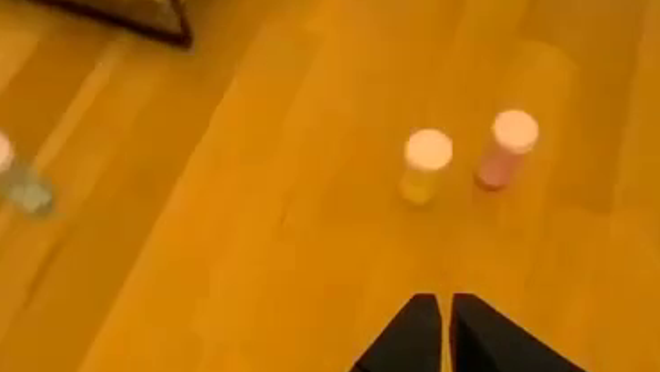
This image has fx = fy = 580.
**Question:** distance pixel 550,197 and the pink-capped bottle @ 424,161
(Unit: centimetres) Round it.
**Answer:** about 12 cm

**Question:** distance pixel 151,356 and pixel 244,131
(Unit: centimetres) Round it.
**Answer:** about 16 cm

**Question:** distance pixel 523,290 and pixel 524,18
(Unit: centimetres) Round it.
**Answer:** about 23 cm

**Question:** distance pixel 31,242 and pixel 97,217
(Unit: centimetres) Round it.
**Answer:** about 4 cm

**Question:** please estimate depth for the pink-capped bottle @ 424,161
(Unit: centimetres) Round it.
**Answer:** about 33 cm

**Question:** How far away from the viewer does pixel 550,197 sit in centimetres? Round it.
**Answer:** about 39 cm

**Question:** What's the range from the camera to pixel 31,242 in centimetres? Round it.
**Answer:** about 38 cm

